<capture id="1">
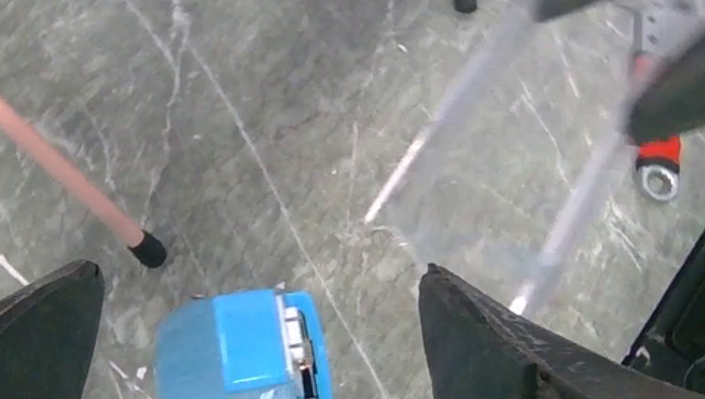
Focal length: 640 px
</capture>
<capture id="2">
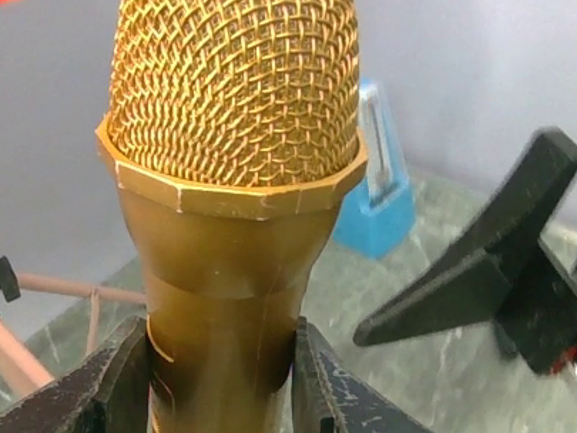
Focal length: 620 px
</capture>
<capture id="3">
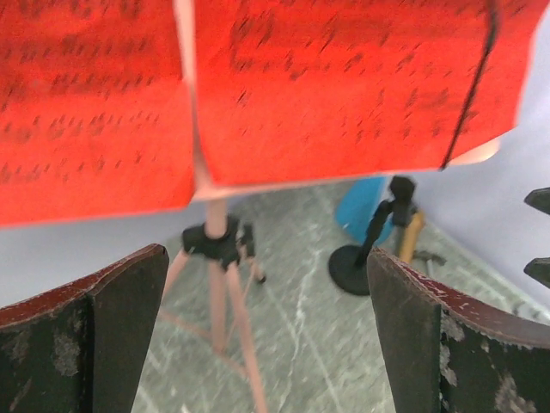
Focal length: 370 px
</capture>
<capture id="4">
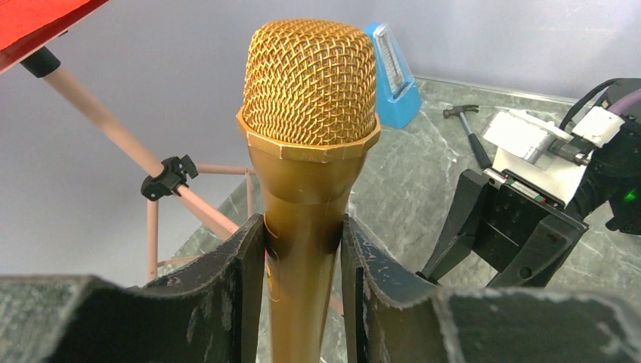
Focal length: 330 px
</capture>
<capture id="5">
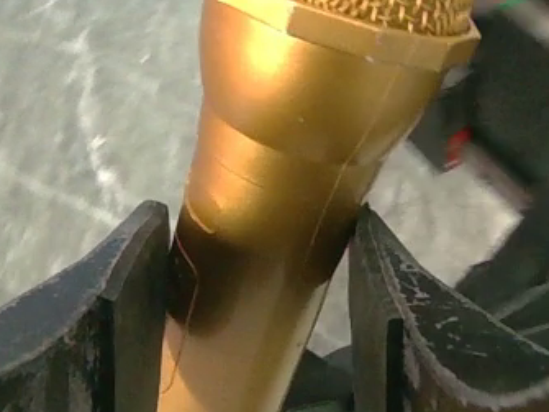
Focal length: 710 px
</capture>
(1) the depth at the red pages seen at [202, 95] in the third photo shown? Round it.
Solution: Approx. 20 centimetres.
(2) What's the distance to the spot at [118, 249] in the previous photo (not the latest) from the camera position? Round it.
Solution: Approx. 61 centimetres.
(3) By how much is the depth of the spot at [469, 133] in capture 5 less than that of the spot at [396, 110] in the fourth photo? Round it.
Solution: 41 centimetres.
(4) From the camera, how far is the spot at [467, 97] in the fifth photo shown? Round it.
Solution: Approx. 23 centimetres.
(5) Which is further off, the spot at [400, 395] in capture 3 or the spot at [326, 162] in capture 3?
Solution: The spot at [326, 162] in capture 3.
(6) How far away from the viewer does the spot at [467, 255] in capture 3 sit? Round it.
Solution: Approx. 77 centimetres.
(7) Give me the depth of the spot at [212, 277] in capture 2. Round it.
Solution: Approx. 11 centimetres.
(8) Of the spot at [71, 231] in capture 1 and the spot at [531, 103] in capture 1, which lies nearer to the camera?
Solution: The spot at [71, 231] in capture 1.
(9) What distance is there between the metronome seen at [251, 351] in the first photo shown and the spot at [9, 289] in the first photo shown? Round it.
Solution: Approx. 26 centimetres.
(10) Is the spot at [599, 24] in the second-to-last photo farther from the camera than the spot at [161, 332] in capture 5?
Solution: Yes.
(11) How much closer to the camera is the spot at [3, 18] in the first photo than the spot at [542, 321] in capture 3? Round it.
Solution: 19 centimetres.
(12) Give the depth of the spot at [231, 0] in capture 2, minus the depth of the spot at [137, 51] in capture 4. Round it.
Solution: -43 centimetres.
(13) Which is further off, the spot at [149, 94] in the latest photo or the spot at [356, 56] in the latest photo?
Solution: The spot at [149, 94] in the latest photo.
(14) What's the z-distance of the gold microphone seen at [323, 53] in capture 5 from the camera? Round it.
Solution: Approx. 10 centimetres.
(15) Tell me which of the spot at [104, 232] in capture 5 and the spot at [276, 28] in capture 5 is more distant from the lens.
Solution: The spot at [104, 232] in capture 5.
